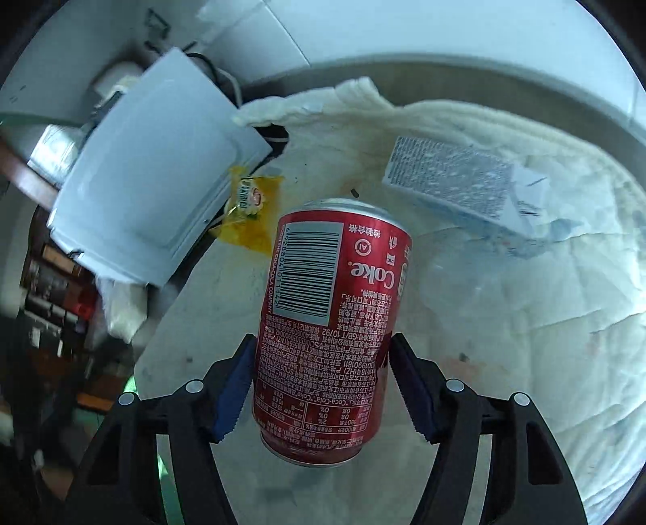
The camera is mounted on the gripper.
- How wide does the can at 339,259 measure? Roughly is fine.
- 5 cm
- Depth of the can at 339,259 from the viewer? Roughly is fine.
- 9 cm
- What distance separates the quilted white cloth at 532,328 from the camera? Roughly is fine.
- 12 cm
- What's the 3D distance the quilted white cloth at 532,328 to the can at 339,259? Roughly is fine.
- 15 cm
